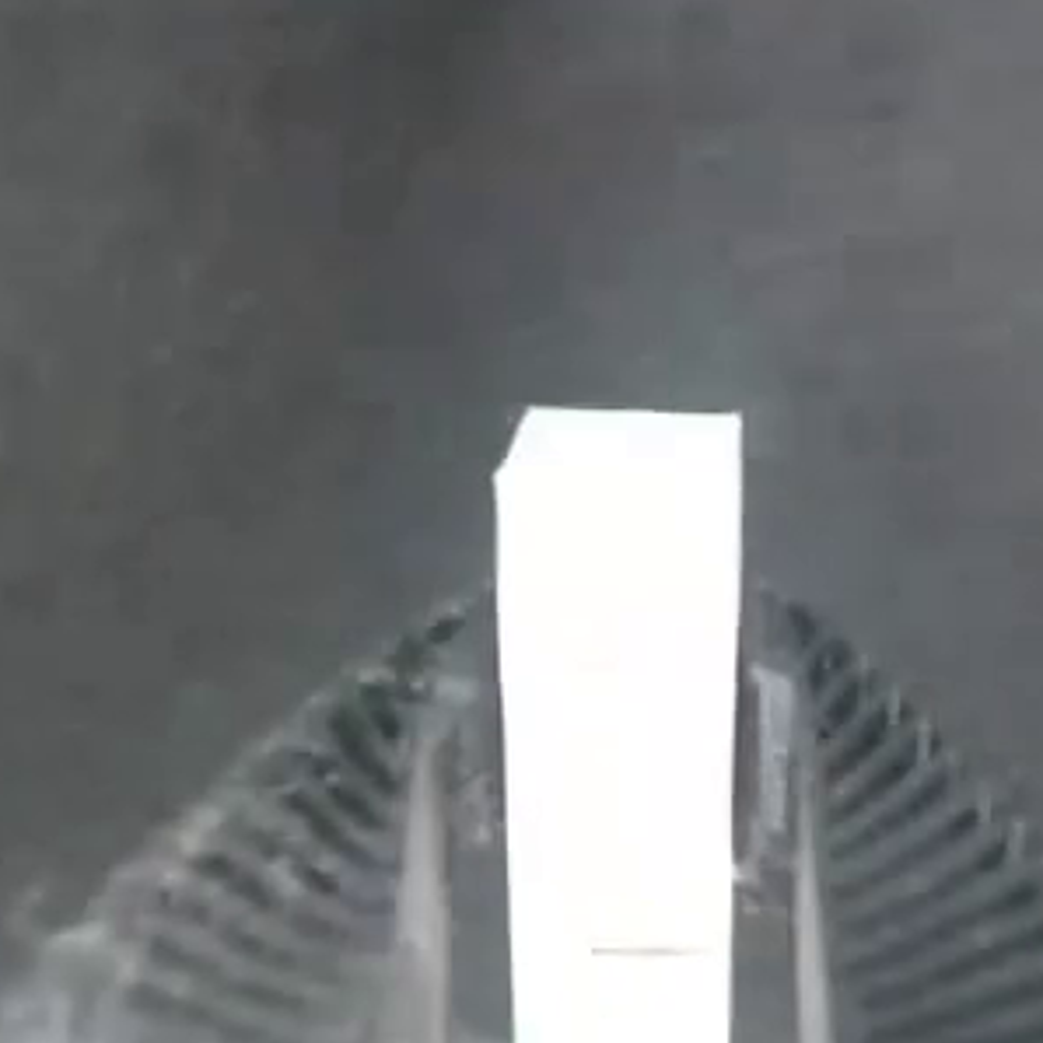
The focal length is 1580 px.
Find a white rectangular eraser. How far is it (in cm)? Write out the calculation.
Position in the image: (617, 775)
Edges: (505, 810), (733, 810)
Size in pixels = 733 - 505 = 228 px
True size ≈ 1.8 cm
Depth = focal length · true size / size in pixels = 1580 · 1.8 / 228 = 12.5 cm
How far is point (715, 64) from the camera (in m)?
0.16
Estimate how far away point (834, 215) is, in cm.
16.5
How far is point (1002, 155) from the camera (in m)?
0.17
